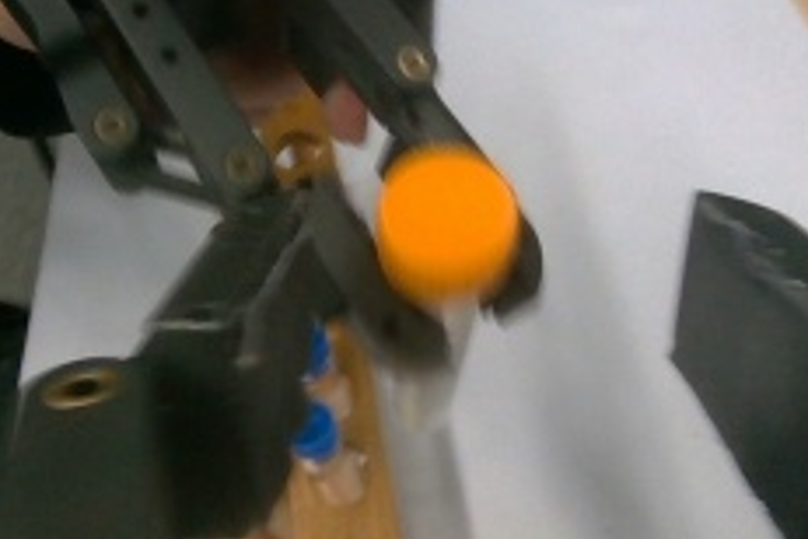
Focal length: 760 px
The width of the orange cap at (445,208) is 2.0 centimeters.
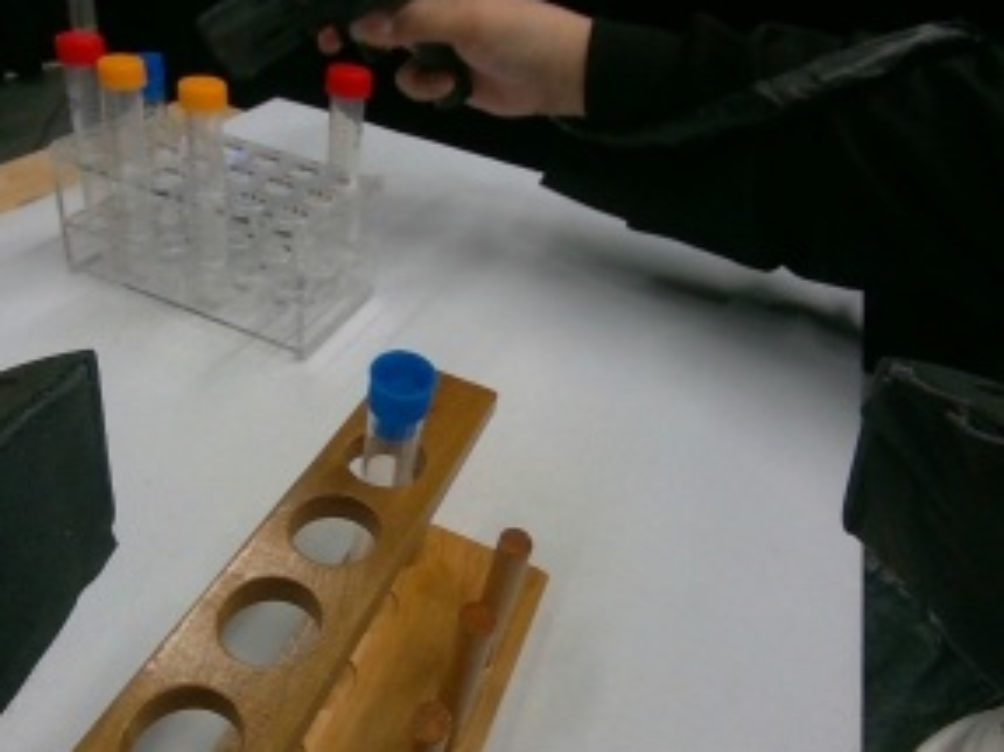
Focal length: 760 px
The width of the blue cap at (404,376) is 1.5 centimeters.
